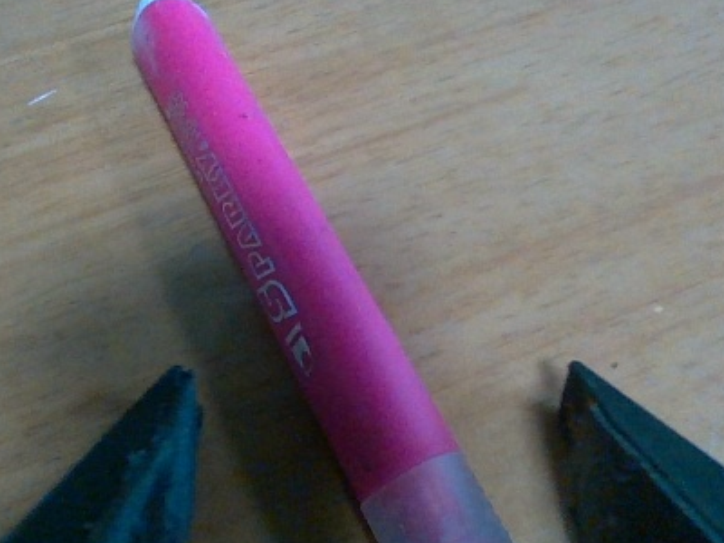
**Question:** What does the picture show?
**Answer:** A bright pink pen-like object with silvery printing lies diagonally on a light wood-grain surface, with two dark gripper fingers at the lower corners.

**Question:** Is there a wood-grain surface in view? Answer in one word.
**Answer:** Yes

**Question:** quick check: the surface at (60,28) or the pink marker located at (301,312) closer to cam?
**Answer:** pink marker located at (301,312)

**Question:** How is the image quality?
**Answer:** The image is soft and grainy, with dim lighting.

